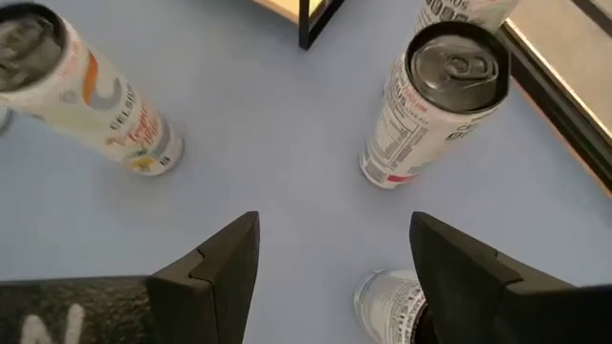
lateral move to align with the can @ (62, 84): Left 14.0 cm
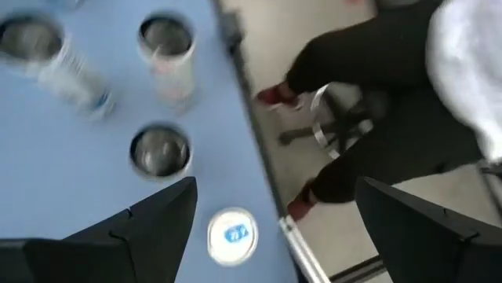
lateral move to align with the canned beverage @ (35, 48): Left 21.0 cm
